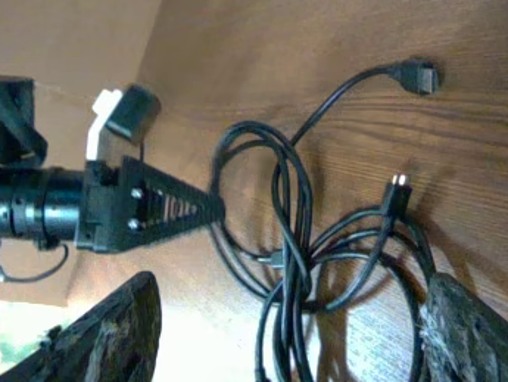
Tell the distance of the fingers tips to the small plug at (395, 198). Answer: Roughly 0.210 m
